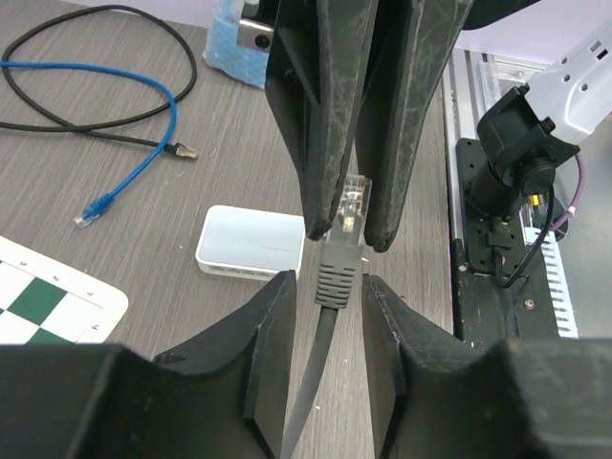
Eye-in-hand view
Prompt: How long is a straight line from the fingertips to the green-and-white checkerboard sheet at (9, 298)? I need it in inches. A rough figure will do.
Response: The green-and-white checkerboard sheet at (9, 298) is 15 inches away.

